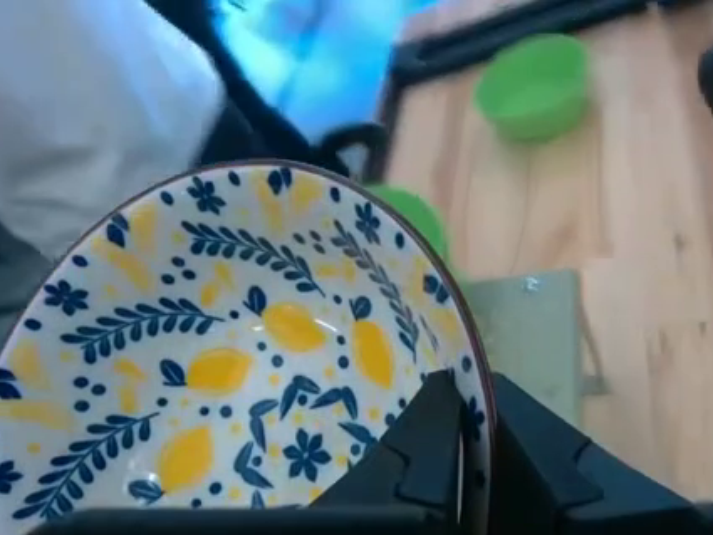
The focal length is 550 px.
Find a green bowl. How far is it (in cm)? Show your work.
Pixel: (534, 83)
Opposite edges: (477, 87), (588, 87)
Size in pixels = 588 - 477 = 111 px
Real size ≈ 11.7 cm
Distance from the camera = focal length · real size / size in pixels = 550 · 11.7 / 111 = 58.0 cm
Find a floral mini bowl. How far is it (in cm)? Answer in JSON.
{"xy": [242, 321], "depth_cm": 15.1}
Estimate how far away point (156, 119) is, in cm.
72.6
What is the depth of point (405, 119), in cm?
68.4
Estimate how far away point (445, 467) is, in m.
0.068
